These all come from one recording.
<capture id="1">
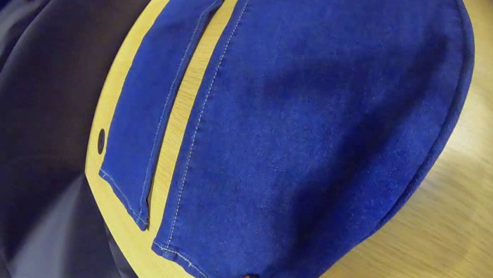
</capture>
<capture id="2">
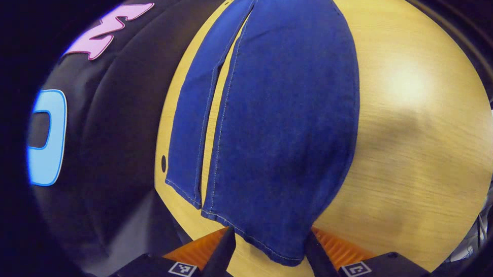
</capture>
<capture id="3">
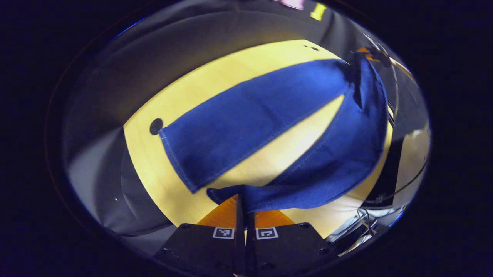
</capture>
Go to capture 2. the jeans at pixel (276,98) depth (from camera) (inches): 6.1
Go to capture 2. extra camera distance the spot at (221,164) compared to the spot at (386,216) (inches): 5.2
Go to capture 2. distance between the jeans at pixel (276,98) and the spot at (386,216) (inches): 6.1
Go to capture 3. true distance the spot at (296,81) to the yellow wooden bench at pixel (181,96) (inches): 14.9
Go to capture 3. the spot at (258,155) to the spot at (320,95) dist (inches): 12.1
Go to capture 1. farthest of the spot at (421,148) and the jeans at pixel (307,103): jeans at pixel (307,103)
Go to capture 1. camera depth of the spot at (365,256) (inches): 3.3
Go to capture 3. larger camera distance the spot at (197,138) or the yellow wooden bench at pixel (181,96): yellow wooden bench at pixel (181,96)
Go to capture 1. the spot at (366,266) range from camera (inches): 3.3
